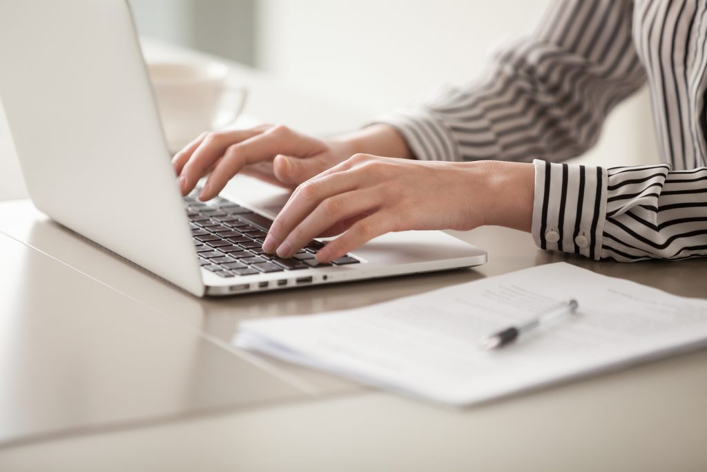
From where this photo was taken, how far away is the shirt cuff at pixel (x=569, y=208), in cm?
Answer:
113.7 cm.
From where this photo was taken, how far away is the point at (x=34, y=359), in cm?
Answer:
90.8 cm.
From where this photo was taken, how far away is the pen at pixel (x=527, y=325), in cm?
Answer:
91.9 cm.
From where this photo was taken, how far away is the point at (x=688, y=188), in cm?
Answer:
115.6 cm.
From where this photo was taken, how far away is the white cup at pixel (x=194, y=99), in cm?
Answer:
154.5 cm.
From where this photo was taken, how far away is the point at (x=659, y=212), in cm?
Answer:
114.6 cm.
